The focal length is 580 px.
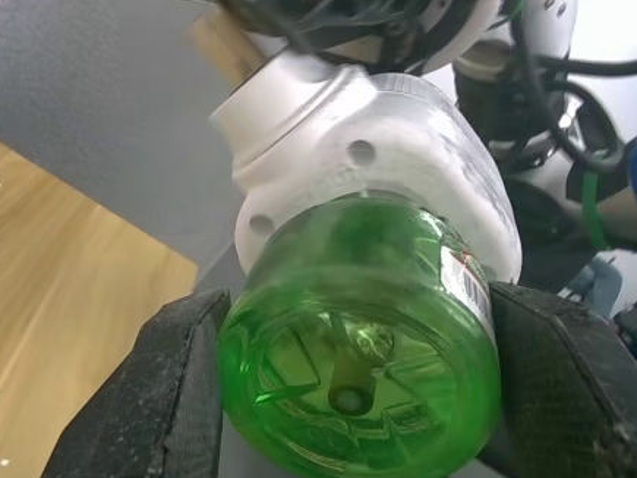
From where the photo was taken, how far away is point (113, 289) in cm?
42.0

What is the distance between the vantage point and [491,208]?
4.26 inches

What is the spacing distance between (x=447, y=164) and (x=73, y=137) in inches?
27.03

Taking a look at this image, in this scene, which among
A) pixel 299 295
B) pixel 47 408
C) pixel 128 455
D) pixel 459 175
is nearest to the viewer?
pixel 128 455

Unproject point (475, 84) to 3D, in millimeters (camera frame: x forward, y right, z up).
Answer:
(263, 70, 70)

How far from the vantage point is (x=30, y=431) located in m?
0.296

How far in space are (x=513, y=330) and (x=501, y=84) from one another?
0.198 m

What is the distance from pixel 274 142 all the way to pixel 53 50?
2.027 feet

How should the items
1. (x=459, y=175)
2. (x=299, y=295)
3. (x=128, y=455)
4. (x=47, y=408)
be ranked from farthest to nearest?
(x=47, y=408)
(x=459, y=175)
(x=299, y=295)
(x=128, y=455)

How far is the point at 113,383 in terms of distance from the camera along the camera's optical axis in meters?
0.069

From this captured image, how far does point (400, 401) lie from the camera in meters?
0.087

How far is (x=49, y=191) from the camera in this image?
453mm

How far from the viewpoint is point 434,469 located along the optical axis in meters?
0.088

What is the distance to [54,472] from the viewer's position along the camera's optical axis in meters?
0.060

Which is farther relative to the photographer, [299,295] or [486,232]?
[486,232]

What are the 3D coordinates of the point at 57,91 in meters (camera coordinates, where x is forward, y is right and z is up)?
(0.663, -0.300, 0.170)

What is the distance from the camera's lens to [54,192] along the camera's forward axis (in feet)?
1.494

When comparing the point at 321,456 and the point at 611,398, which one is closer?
the point at 611,398

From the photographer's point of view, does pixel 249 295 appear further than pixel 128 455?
Yes

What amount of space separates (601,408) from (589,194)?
0.248 m

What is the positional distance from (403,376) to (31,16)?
0.658 meters

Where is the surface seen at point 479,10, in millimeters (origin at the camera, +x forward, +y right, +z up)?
(145, 40, 57)
